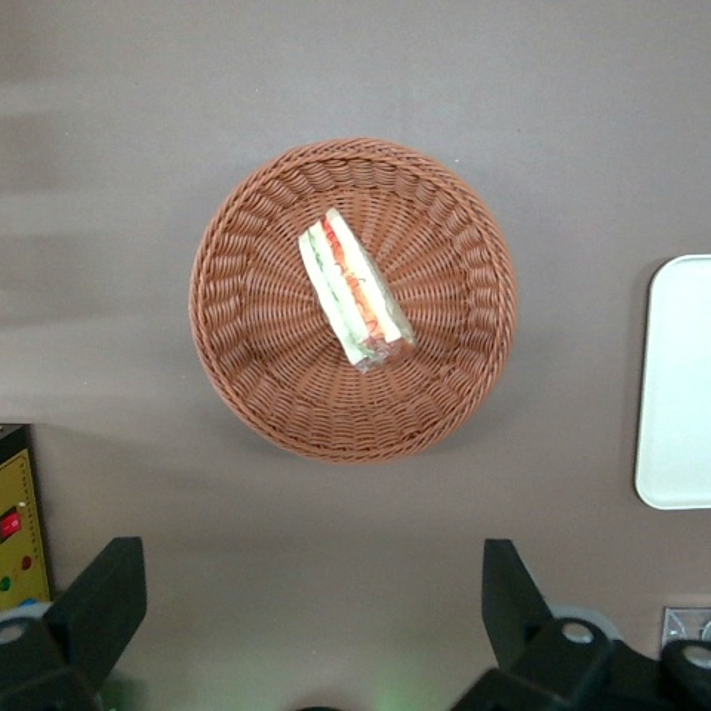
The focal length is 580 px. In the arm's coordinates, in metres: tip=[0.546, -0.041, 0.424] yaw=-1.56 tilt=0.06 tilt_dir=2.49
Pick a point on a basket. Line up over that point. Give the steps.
Basket: at (273, 359)
Where the gripper would land: (355, 352)
Offset right in the image: about -0.086 m
Offset up in the image: about -0.030 m
Image right, in the arm's axes = (cos(yaw), sin(yaw)) = (cos(-1.56), sin(-1.56)) = (0.011, -1.000)
Image up, in the arm's axes = (-sin(yaw), cos(yaw)) = (1.000, 0.011)
Move = offset right * image right + offset up * image up = -0.086 * (0.011, -1.000) + (-0.030) * (1.000, 0.011) = (-0.031, 0.086) m
Goal = tip + move = (0.546, -0.041) + (-0.031, 0.086) = (0.515, 0.045) m
Distance to move = sqrt((-0.031)^2 + 0.086^2) = 0.091 m
Lined up to begin with (within 0.02 m)? 0.091 >= 0.02, so no
